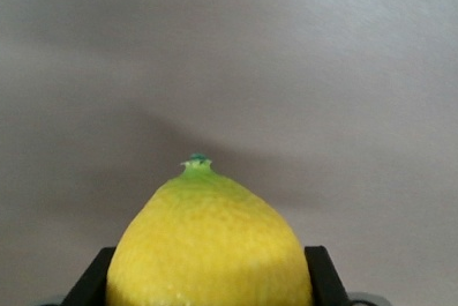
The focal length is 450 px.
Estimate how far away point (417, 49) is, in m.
0.203
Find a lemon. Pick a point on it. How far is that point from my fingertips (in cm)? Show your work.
Where the fingertips would meet: at (214, 261), depth ≈ 16.4 cm
Lemon: at (209, 293), depth ≈ 10.9 cm
Forward = object depth − fingertip depth = 10.9 − 16.4 = -5.5 cm
Right of the fingertips ≈ 0.2 cm
Down from the fingertips ≈ -1.2 cm
Total distance = √(forward² + right² + down²) = √((-5.5)² + 0.2² + (-1.2)²) = 5.6 cm
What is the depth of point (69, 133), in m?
0.212
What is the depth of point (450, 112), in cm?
20.9
